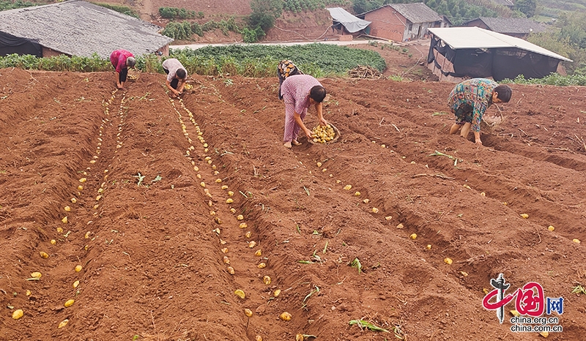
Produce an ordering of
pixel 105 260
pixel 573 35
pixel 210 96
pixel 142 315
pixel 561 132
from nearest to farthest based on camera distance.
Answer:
pixel 142 315, pixel 105 260, pixel 561 132, pixel 210 96, pixel 573 35

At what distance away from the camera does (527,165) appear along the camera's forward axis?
23.5 feet

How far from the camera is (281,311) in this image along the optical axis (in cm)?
398

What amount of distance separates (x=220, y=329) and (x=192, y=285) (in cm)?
74

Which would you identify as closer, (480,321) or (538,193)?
(480,321)

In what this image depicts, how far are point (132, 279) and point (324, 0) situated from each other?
5229 cm

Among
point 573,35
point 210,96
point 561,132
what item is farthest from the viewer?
point 573,35

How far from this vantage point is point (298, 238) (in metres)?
4.86

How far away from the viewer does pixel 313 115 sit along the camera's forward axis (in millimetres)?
9859

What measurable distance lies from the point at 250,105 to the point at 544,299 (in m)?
8.37

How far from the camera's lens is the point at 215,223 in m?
5.42

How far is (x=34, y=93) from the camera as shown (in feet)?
33.0

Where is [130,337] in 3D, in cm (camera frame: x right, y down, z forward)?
(-137, 141, 328)

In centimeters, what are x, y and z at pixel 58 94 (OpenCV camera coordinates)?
(-641, -208, 1067)

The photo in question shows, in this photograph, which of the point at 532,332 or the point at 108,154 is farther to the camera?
the point at 108,154

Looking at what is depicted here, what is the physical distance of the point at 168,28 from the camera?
3403 cm

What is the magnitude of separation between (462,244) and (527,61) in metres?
22.5

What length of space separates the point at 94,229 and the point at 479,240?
4.86 meters

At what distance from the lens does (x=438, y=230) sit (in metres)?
5.11

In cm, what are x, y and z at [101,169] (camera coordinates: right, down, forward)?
(-335, -2, 682)

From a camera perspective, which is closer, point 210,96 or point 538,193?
point 538,193

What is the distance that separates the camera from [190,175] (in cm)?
632

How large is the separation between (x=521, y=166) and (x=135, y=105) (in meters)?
8.69
